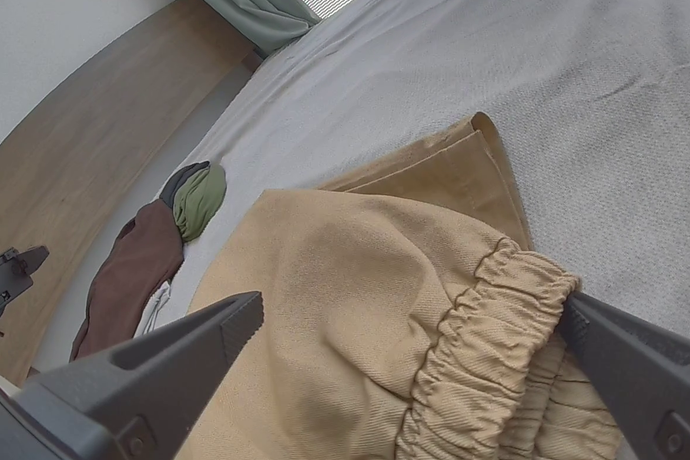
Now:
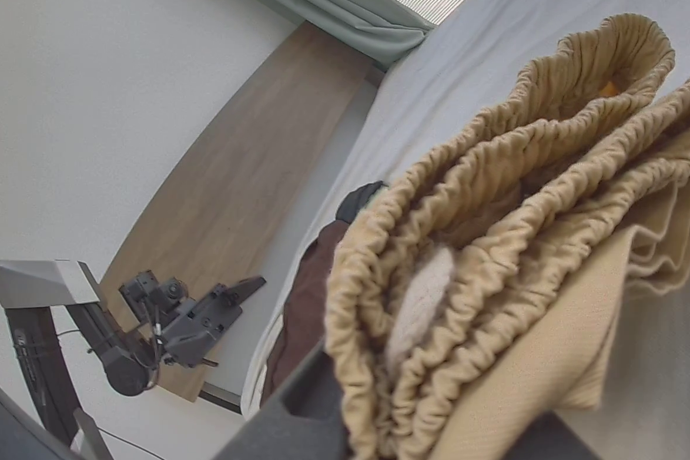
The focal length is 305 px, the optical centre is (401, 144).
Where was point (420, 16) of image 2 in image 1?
[309, 7]
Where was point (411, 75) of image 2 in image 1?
[281, 63]
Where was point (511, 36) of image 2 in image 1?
[366, 29]
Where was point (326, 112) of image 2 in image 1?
[191, 90]
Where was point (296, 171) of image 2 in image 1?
[145, 147]
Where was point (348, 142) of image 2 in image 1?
[209, 125]
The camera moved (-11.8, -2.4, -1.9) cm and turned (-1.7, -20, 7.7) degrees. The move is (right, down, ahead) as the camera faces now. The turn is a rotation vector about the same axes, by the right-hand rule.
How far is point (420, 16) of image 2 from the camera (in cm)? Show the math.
In image 1: (309, 7)
Lens distortion: too large to triangulate
Depth ≈ 128.2 cm
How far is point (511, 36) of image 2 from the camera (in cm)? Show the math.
In image 1: (366, 29)
Lens distortion: too large to triangulate
Depth ≈ 56.2 cm
